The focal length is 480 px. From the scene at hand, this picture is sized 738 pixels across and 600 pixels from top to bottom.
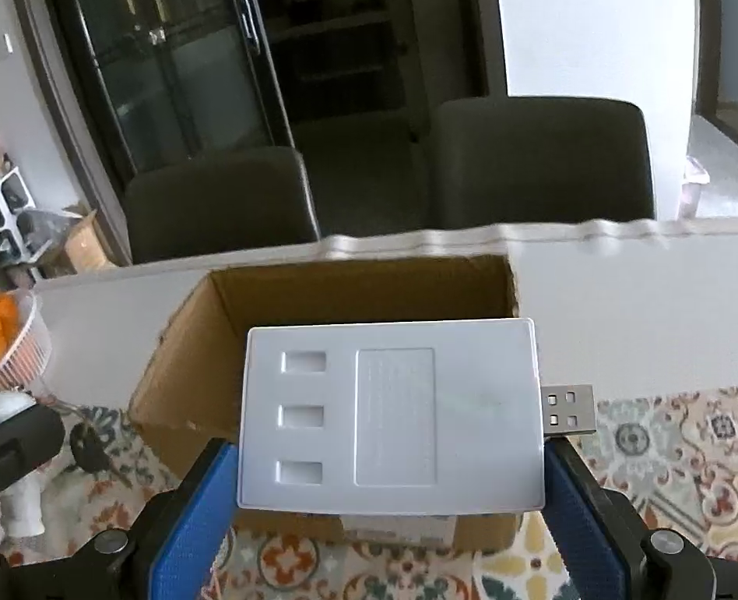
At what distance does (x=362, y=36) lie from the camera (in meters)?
2.86

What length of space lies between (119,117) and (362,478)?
1.89 m

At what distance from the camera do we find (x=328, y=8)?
9.148ft

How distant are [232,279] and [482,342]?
28.7 cm

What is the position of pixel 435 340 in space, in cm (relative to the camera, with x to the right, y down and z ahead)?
(1.6, 1.0, 11.8)

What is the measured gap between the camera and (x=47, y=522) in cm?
37.6

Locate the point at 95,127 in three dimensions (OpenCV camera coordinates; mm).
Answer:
(-1072, -680, 1572)

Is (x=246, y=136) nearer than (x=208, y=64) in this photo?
No

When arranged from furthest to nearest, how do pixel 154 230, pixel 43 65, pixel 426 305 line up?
pixel 43 65 → pixel 154 230 → pixel 426 305

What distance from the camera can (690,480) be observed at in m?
0.30

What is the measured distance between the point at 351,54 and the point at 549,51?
2.12 metres

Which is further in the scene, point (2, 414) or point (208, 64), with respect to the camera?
point (208, 64)

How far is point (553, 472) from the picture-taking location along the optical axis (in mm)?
98

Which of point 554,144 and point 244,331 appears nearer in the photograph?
point 244,331

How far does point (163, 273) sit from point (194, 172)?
173mm

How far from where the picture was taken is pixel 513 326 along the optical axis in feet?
0.38

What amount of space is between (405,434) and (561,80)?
4.625ft

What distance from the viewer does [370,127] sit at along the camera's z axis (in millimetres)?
3090

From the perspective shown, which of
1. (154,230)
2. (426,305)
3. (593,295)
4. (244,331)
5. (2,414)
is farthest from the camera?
(154,230)

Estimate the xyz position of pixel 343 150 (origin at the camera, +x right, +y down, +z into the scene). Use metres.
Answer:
(-0.159, -0.920, 2.850)

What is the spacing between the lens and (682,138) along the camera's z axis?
1.26 metres

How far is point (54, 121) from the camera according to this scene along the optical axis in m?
1.45

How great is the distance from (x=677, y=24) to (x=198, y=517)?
1.58m
